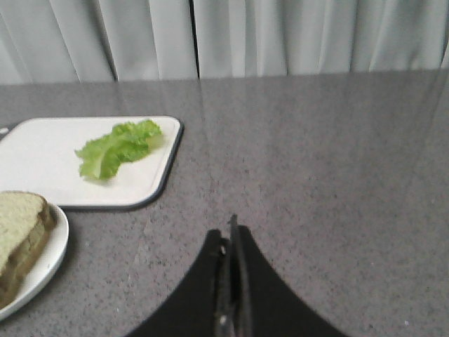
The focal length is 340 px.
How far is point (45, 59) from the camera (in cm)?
78.5
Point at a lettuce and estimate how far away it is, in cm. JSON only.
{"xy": [116, 147], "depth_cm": 52.6}
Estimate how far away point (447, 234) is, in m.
0.384
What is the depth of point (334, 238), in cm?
38.9
